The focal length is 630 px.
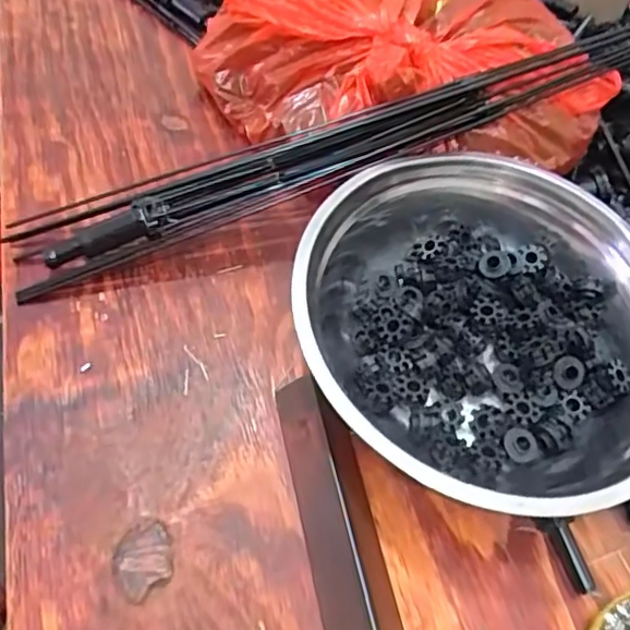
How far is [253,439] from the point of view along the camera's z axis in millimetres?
350

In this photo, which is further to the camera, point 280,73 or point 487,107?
point 280,73

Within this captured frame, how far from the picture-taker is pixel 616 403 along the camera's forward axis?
1.195 ft

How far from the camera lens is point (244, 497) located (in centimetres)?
33.6

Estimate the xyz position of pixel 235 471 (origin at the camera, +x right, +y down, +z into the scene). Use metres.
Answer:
(-0.040, 0.079, 0.342)

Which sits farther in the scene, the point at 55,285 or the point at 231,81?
the point at 231,81

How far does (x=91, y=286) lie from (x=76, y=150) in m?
0.126

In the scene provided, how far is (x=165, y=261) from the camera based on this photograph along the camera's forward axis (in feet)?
1.334

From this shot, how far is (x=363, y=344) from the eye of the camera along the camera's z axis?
0.374 metres

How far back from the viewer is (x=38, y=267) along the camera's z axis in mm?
400

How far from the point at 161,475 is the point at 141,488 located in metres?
0.011

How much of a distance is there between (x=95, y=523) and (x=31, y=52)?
1.300ft

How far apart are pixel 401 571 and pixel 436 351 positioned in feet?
0.382

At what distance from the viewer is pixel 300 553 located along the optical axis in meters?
0.325

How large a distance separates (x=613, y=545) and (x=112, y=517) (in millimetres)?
254

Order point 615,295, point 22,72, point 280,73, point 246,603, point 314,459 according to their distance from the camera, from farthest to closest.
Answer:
1. point 22,72
2. point 280,73
3. point 615,295
4. point 314,459
5. point 246,603

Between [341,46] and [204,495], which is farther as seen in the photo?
[341,46]

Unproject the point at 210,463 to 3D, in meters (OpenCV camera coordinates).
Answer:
(-0.053, 0.075, 0.344)

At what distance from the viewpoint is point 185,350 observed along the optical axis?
0.377m

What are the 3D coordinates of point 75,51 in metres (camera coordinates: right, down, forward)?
(-0.200, -0.222, 0.527)

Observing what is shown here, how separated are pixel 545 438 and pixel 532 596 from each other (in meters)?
0.078

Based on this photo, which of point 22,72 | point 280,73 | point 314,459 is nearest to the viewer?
point 314,459

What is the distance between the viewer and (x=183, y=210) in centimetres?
38.2
